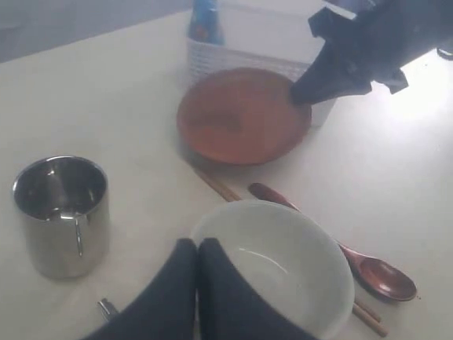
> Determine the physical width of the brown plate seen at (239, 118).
roughly 15.0 cm
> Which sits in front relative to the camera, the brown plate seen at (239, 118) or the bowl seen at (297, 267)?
Should be the bowl.
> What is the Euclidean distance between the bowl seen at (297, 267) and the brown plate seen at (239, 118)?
Roughly 19.1 cm in a straight line.
